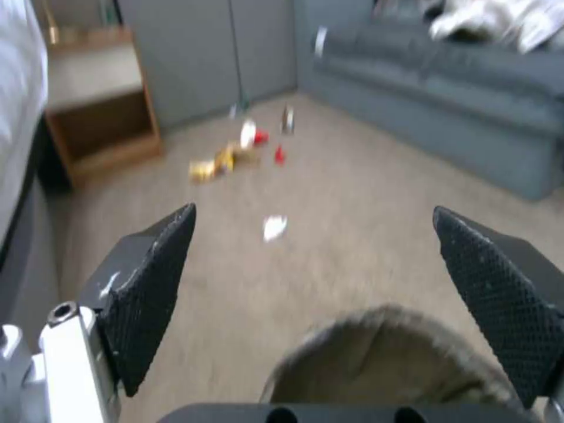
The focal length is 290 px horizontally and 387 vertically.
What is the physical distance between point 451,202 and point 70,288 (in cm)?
118.0

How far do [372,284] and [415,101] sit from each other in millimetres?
692

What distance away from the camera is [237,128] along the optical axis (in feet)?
5.072

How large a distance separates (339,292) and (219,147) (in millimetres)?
902

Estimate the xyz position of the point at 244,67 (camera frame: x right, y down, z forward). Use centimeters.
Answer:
(-22.0, -66.0, 168.9)

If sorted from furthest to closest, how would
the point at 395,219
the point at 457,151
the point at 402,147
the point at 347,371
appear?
the point at 402,147 → the point at 457,151 → the point at 395,219 → the point at 347,371

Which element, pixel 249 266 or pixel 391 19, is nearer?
pixel 249 266

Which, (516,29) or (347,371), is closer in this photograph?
(347,371)

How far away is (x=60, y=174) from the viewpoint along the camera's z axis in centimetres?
128.8

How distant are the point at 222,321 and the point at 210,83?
4.056ft

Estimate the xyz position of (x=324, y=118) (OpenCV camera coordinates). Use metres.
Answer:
(0.228, -0.388, 1.523)

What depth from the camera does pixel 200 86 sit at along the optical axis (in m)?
1.615

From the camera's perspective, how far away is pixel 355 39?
130.6cm

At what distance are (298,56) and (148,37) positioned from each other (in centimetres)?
83.6

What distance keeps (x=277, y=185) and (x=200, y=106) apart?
2.648 feet

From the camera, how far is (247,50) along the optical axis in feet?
5.455

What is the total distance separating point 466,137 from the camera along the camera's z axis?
3.295 ft

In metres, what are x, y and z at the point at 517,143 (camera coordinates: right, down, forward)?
(0.721, -0.170, 0.872)

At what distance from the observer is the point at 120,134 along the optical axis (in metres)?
1.417

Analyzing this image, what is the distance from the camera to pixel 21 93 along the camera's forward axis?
0.726 meters

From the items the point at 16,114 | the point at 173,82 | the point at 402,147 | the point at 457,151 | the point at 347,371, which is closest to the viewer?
the point at 347,371

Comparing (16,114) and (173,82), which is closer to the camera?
(16,114)

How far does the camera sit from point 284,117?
4.942 ft
